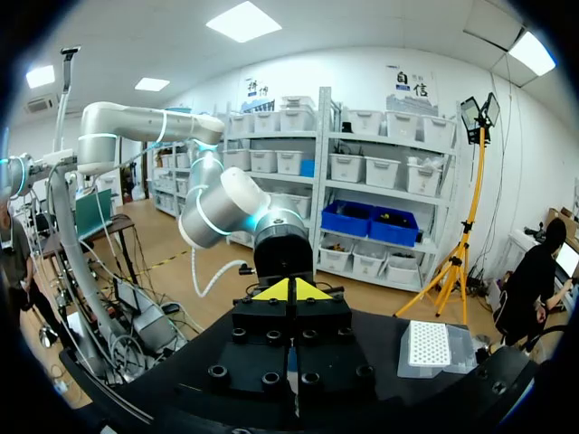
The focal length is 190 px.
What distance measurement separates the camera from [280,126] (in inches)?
69.61

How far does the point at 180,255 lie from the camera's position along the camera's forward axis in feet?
6.504

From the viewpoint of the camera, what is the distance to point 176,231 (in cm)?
258.8

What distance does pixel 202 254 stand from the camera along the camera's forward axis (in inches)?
81.88

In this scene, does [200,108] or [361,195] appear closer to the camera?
[361,195]

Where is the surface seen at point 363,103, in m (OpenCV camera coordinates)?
(0.754, -1.166, 1.727)

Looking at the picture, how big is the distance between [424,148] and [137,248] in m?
3.432

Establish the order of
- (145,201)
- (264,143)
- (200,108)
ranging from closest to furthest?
(264,143), (200,108), (145,201)

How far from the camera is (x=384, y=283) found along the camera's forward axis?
61.29 inches

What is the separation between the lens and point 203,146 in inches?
22.17

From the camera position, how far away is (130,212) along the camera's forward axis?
3.259 metres

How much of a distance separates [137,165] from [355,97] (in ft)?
19.694

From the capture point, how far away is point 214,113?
6.492 ft

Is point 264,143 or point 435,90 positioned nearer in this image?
point 435,90

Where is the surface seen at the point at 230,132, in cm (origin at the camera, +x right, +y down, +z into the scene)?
(-74.6, -93.6, 204.0)

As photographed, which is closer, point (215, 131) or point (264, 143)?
point (215, 131)

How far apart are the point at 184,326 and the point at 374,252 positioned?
1.850 meters

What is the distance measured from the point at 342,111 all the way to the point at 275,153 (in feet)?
2.881

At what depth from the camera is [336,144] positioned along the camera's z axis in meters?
1.773

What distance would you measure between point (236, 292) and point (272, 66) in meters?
2.797

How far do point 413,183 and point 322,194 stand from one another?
0.787 m

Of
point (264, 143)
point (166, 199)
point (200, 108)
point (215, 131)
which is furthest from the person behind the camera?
point (166, 199)

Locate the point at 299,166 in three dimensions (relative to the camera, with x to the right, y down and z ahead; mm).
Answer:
(62, -422, 1771)
